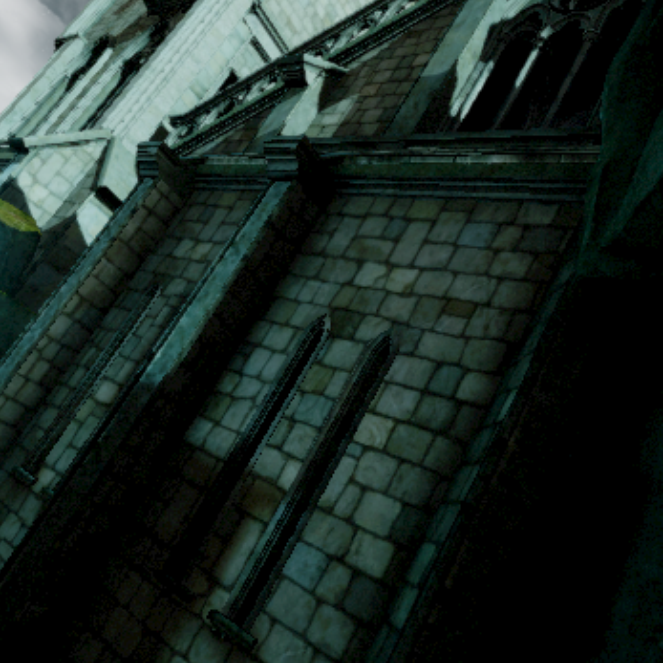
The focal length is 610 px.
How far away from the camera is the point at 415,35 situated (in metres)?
11.4

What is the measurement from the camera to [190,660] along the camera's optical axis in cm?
532

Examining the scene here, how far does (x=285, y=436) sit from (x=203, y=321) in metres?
1.71

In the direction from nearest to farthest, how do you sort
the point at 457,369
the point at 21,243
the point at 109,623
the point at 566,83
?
the point at 457,369 → the point at 109,623 → the point at 566,83 → the point at 21,243

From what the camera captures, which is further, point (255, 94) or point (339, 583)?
point (255, 94)

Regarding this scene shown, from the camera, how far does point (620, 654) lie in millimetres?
3453

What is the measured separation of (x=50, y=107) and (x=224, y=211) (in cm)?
1290

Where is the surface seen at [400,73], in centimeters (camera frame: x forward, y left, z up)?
(1098, -127, 454)

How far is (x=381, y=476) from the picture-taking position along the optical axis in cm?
529

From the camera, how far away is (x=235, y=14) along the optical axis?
1584 centimetres

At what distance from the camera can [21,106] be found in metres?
19.6

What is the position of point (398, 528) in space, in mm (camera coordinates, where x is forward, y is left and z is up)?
(4920, -564, -1623)

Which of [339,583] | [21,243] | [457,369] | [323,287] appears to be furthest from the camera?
[21,243]

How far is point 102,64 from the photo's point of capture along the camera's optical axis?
724 inches

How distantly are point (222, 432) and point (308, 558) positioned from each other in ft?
6.49

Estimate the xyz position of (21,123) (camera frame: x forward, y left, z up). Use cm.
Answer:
(1906, 875, 593)

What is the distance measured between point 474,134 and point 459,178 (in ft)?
6.07

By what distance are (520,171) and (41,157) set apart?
10.9m

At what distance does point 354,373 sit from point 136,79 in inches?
460

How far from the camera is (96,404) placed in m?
8.33

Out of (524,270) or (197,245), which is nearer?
(524,270)

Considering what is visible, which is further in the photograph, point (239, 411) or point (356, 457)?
point (239, 411)

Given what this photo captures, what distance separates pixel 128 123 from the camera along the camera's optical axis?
14.5m
